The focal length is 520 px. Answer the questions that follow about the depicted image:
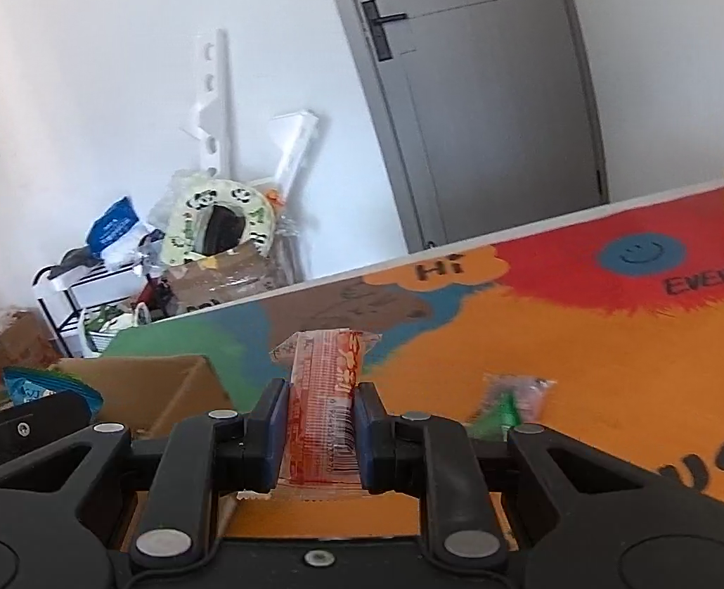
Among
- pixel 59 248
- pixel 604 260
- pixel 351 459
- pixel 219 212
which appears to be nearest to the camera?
pixel 351 459

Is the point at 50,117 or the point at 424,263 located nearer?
the point at 424,263

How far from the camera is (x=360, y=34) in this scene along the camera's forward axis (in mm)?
1712

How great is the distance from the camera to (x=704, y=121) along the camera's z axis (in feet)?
3.491

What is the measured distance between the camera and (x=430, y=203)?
1.998 metres

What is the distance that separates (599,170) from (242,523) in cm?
200.4

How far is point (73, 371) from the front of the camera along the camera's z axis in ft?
1.173

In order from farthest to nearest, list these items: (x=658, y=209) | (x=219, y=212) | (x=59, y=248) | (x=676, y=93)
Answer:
(x=59, y=248)
(x=219, y=212)
(x=676, y=93)
(x=658, y=209)

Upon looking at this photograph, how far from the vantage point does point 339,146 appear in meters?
1.901

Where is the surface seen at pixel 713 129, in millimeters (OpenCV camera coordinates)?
(875, -387, 1034)

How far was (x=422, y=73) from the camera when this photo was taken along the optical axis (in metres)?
1.774

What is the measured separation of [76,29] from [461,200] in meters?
1.691

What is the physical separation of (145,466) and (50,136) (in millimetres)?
2311

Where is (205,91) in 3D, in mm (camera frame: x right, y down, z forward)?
(-565, -739, 1763)

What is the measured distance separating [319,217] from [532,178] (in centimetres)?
85.0

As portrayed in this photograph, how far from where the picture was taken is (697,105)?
3.514 feet

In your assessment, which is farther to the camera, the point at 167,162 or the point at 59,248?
the point at 59,248

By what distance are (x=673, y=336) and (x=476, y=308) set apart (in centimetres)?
18.3

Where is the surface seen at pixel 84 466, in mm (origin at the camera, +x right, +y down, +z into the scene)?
(-44, 28, 72)

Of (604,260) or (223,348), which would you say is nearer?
(604,260)

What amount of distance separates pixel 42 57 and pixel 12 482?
230.5cm

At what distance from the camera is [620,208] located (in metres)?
0.570

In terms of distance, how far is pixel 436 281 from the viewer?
543 millimetres
